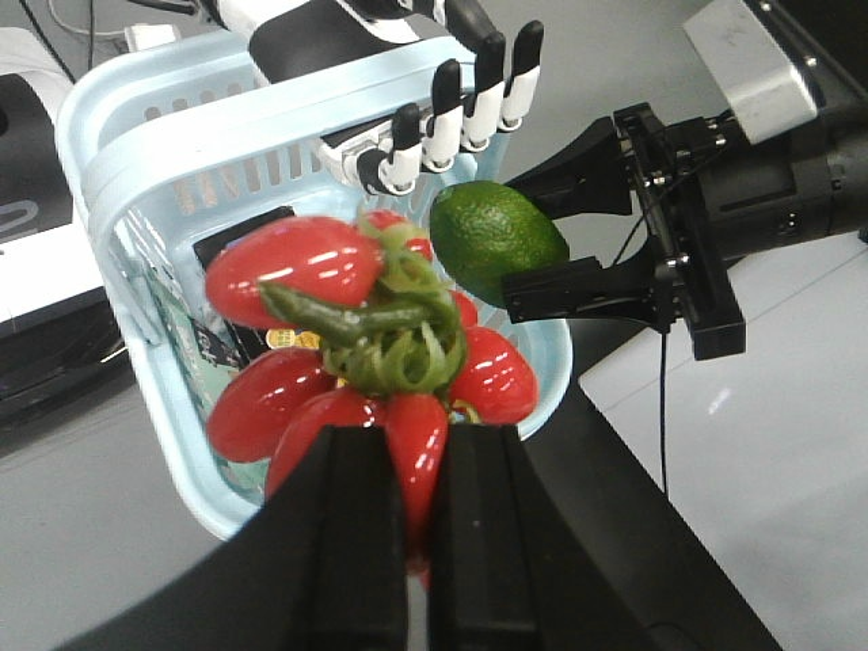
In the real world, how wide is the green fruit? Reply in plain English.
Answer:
That'd be about 0.054 meters.
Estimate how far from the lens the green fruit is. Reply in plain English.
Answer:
It's 0.331 meters away.
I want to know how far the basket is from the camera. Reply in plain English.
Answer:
Close to 0.278 meters.
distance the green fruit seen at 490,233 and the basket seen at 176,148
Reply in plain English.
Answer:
Best guess: 0.149 meters.
